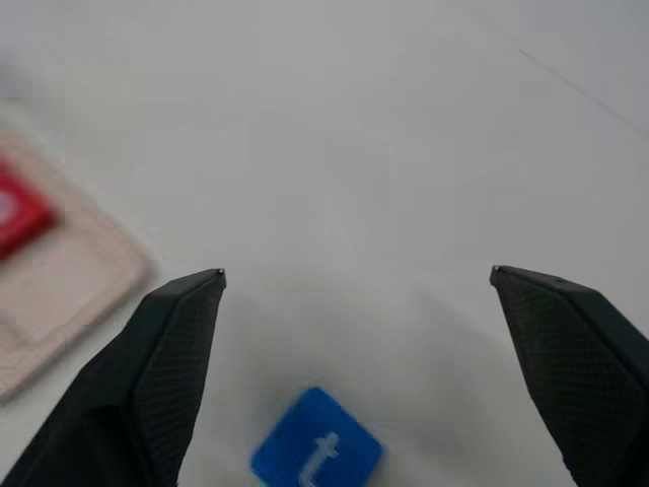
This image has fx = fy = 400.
[request] How far from the camera would you say the spot at (529, 273) is?
[reply] 9.2 centimeters
[request] Give the depth of the spot at (126, 359) relative to the camera.
[reply] 6.2 centimeters
[request] How do the spot at (338, 347) and the spot at (561, 350) compare, which is closer to the camera?
[reply] the spot at (561, 350)
[request] Roughly how far is the spot at (529, 273) from the spot at (591, 419) in the actual scene?
[reply] 3.5 centimeters
[request] distance camera the spot at (591, 419)
[reply] 6.5 centimeters
[request] What is the depth value of the spot at (110, 351)?
[reply] 6.3 centimeters
